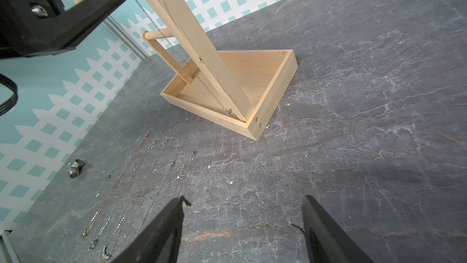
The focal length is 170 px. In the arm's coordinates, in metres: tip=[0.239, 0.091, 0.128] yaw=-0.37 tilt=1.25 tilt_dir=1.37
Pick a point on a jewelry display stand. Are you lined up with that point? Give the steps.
Jewelry display stand: at (246, 78)
Where the gripper would land, going straight down: (296, 245)
Gap right in the picture ~ -0.045 m
Gap up in the picture ~ 0.270 m
Picture right, in the arm's axes = (cos(yaw), sin(yaw)) = (cos(-0.37), sin(-0.37)) = (0.932, -0.362)
Picture up, in the arm's axes = (-sin(yaw), cos(yaw)) = (0.362, 0.932)
Move = gap right * picture right + gap up * picture up = -0.045 * (0.932, -0.362) + 0.270 * (0.362, 0.932) = (0.056, 0.268) m
Target = tip + move = (0.239, 0.091) + (0.056, 0.268) = (0.295, 0.359) m
Distance to move = sqrt(0.056**2 + 0.268**2) = 0.274 m
Lined up (within 0.02 m)? 0.274 >= 0.02, so no
